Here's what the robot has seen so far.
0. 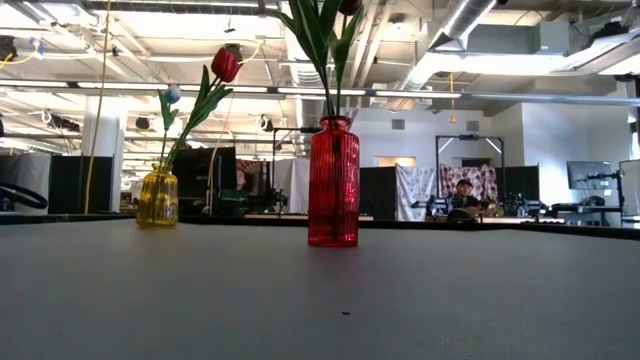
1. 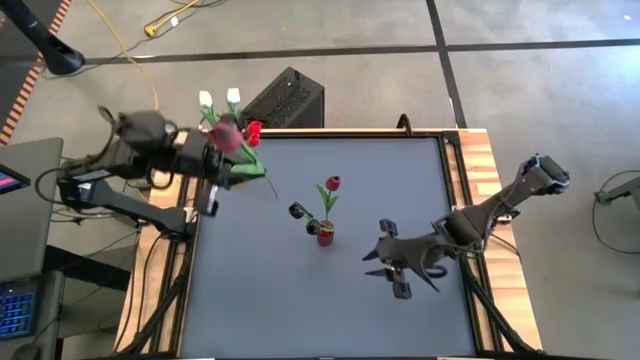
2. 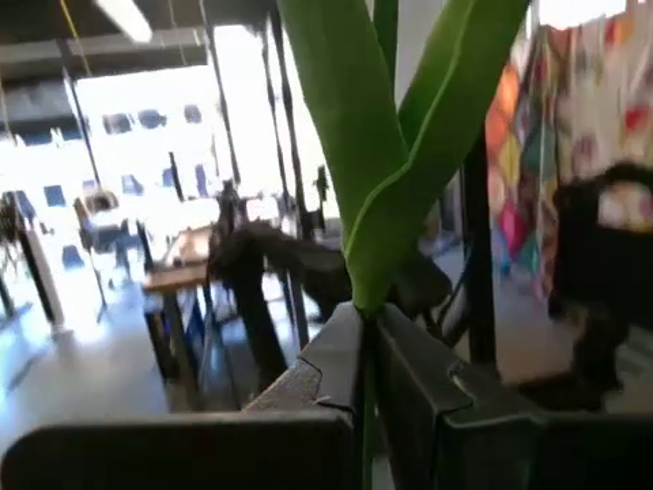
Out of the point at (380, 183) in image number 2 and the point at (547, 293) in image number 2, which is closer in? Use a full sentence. In the depth comparison of the point at (380, 183) in image number 2 and the point at (547, 293) in image number 2, the closer one is the point at (380, 183) in image number 2.
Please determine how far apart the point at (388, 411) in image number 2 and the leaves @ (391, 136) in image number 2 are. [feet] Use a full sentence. The real-world distance between the point at (388, 411) in image number 2 and the leaves @ (391, 136) in image number 2 is approximately 0.2 ft.
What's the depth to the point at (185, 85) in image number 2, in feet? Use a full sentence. The point at (185, 85) in image number 2 has a depth from the camera of 12.9 ft.
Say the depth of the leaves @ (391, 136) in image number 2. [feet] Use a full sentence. The camera is separated from the leaves @ (391, 136) in image number 2 by 0.3 ft.
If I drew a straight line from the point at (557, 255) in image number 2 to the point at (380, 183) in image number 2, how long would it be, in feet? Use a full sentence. The Euclidean distance from the point at (557, 255) in image number 2 to the point at (380, 183) in image number 2 measures 10.0 ft.
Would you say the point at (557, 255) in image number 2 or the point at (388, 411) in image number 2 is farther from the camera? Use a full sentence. In terms of distance to the camera, between the point at (557, 255) in image number 2 and the point at (388, 411) in image number 2 the larger belongs to the point at (557, 255) in image number 2.
